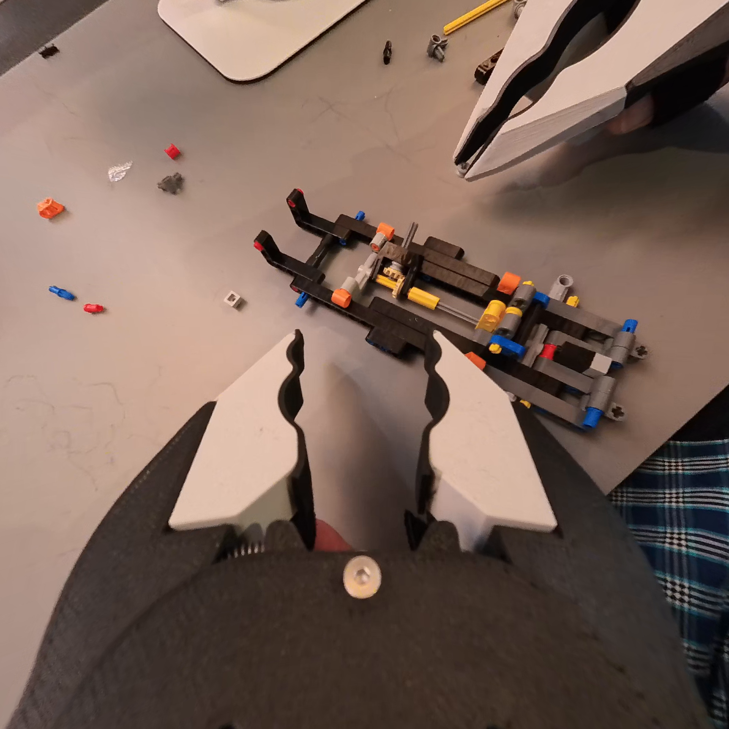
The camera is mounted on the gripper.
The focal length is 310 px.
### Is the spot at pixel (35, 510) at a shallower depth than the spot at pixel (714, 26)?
no

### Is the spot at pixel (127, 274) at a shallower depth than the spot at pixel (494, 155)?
no

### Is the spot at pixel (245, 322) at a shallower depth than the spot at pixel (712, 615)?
no

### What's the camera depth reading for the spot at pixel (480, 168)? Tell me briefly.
Depth: 15.4 centimetres.

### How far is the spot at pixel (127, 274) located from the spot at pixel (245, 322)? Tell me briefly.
Just about 9.9 centimetres.

